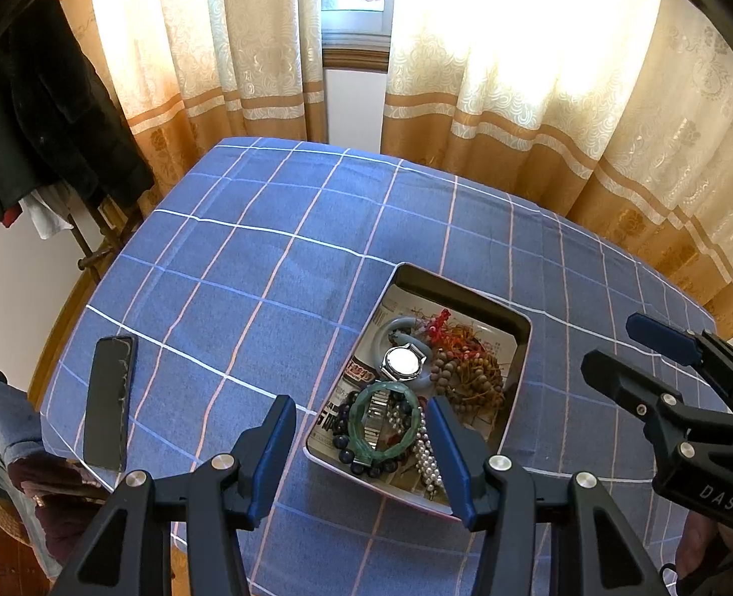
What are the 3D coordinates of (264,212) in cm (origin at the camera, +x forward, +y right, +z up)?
(38.9, -13.7, 11.7)

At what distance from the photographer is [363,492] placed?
227 mm

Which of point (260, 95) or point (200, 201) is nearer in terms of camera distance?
point (200, 201)

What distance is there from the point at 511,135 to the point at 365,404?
0.69m

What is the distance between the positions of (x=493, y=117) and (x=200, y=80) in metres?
0.80

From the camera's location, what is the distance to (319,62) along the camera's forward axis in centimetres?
61.0

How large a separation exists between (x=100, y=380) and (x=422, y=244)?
431 millimetres

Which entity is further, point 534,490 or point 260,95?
point 260,95

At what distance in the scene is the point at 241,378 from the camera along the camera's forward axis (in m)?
0.28

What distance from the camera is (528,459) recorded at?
245 millimetres

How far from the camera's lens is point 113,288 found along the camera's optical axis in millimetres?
320

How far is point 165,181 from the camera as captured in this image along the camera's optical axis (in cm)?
87.5

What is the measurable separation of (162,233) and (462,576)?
1.816 feet

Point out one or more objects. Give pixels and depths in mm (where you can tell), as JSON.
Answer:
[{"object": "phone", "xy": [110, 403], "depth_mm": 240}, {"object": "green bangle", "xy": [381, 425]}, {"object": "tin", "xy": [514, 378], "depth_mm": 260}, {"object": "watch", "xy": [403, 363], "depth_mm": 272}]

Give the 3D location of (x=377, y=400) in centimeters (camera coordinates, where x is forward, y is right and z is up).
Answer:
(26.3, 1.0, -9.0)

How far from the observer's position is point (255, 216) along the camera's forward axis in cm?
38.7

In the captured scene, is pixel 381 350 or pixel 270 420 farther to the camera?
pixel 381 350

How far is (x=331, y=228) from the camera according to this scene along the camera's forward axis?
14.86 inches
